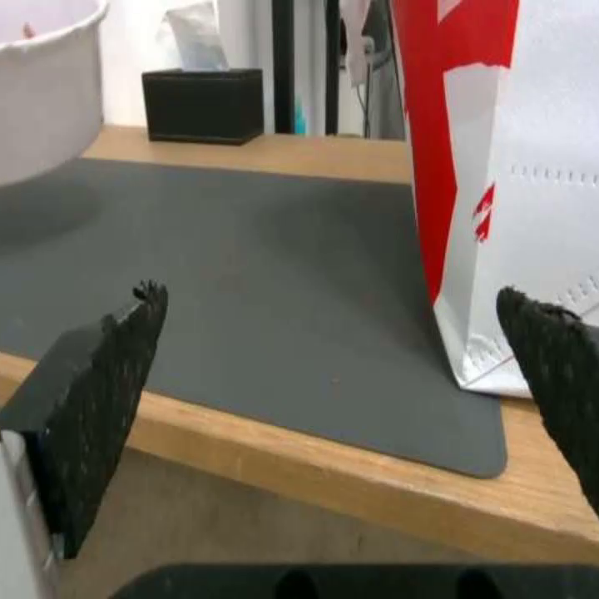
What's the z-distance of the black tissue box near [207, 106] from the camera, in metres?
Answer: 0.750 metres, roughly.
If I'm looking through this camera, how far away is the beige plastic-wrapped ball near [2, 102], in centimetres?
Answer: It's about 33.2 centimetres away.
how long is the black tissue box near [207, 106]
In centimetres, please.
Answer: around 22.7 centimetres
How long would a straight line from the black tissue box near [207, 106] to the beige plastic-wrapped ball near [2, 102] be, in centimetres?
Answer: About 45.0 centimetres.
